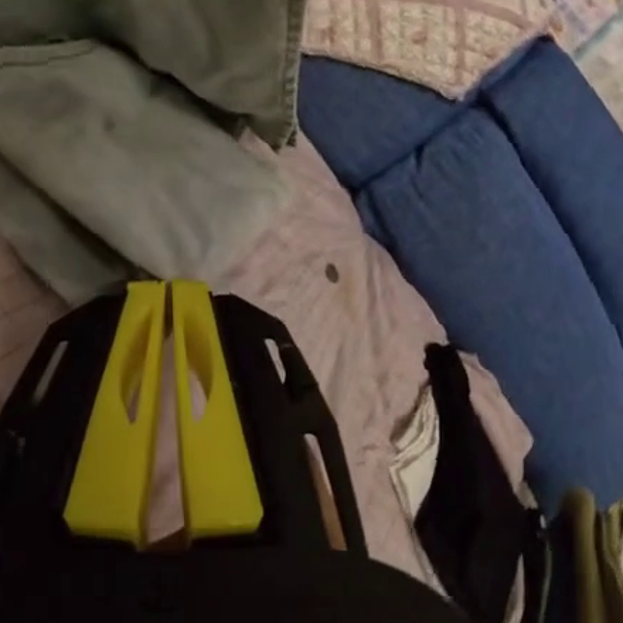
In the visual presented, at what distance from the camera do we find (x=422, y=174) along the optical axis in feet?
2.721

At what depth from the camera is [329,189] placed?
0.789 meters

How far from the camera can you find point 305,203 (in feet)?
2.160

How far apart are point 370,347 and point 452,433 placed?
178mm

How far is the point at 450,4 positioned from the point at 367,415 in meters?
0.830

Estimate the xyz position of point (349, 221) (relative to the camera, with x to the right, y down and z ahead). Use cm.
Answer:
(7.8, -17.5, 79.1)

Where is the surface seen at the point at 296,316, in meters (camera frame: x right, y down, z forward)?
(-0.017, 0.006, 0.468)

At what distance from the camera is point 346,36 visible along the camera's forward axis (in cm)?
71.1

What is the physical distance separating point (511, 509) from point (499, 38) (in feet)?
3.116

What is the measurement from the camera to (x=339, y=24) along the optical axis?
0.704 m

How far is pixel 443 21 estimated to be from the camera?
71.5 cm

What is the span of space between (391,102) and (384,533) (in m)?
0.766

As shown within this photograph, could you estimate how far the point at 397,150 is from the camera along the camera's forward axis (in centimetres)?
84.5

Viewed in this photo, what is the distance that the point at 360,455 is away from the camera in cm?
45.0

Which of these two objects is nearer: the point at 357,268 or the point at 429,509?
the point at 429,509

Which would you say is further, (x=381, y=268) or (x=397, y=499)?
(x=381, y=268)

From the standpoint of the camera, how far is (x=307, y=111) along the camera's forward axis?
31.28 inches

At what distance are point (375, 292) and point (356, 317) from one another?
0.401ft

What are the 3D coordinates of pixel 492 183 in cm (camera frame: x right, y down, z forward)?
(39.6, -25.8, 80.9)

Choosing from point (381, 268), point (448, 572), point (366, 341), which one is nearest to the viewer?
point (448, 572)

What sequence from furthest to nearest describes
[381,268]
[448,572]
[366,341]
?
[381,268] > [366,341] > [448,572]

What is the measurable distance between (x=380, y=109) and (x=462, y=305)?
0.440 meters

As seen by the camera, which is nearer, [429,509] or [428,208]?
[429,509]
